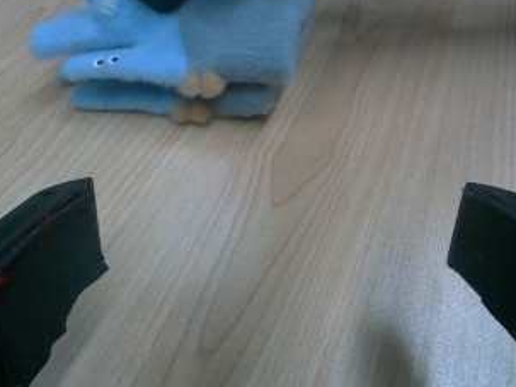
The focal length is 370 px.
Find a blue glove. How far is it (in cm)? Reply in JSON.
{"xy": [246, 101], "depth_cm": 16.5}
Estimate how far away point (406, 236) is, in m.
0.13
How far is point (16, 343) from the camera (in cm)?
6.2
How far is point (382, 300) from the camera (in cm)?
11.4
